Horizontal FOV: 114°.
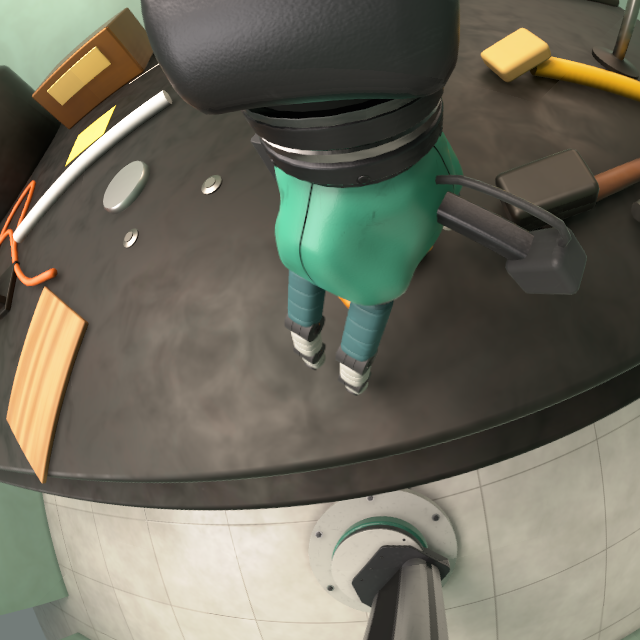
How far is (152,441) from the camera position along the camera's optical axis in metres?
0.292

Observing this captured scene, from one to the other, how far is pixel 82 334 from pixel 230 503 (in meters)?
0.302

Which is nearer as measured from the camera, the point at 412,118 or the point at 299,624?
the point at 412,118

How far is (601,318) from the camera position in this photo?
0.680 feet

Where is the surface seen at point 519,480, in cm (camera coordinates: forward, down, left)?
(79.2, 51.0, -63.4)

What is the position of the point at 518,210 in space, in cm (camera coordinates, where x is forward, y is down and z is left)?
(21.5, -8.9, -16.1)

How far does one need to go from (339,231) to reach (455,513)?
3.454 feet

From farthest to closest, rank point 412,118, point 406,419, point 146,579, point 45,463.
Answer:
point 146,579
point 45,463
point 406,419
point 412,118

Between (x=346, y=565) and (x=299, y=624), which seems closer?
(x=346, y=565)

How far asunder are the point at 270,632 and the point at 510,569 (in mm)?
927

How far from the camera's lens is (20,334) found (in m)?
0.440

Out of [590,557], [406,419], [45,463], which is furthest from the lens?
[590,557]

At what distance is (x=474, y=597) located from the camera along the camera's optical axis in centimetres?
70.1

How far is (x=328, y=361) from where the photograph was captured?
266mm

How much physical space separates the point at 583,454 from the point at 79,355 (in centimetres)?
133.0

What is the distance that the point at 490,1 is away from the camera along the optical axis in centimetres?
37.2

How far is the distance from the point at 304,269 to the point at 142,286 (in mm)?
318

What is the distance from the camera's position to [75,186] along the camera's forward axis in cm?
51.6

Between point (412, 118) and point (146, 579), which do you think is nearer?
point (412, 118)

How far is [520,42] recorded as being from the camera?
0.248 m

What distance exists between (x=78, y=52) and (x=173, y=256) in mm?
828

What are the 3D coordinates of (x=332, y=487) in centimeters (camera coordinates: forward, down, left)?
(30.9, 17.8, -1.3)

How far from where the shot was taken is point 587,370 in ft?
0.661
